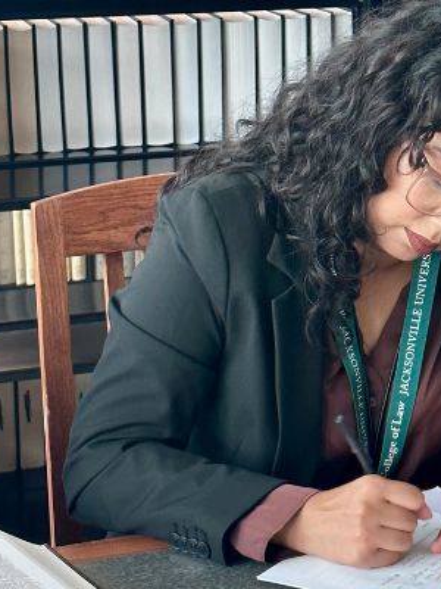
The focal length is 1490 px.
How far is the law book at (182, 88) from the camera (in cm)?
262.7
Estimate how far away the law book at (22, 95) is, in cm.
253.7
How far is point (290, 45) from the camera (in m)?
2.66
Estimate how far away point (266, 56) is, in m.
2.65
